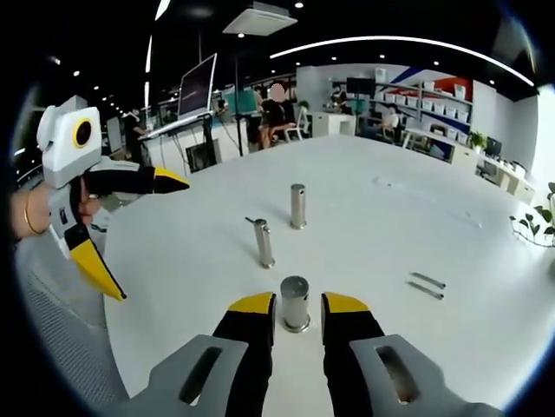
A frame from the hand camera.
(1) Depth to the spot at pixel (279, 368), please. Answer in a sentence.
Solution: The spot at pixel (279, 368) is at a depth of 112 mm.
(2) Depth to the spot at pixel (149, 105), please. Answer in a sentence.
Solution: The spot at pixel (149, 105) is at a depth of 2956 mm.
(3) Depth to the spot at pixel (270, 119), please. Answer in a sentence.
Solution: The spot at pixel (270, 119) is at a depth of 2196 mm.
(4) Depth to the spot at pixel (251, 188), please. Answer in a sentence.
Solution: The spot at pixel (251, 188) is at a depth of 392 mm.
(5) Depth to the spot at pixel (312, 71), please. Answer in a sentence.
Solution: The spot at pixel (312, 71) is at a depth of 4678 mm.
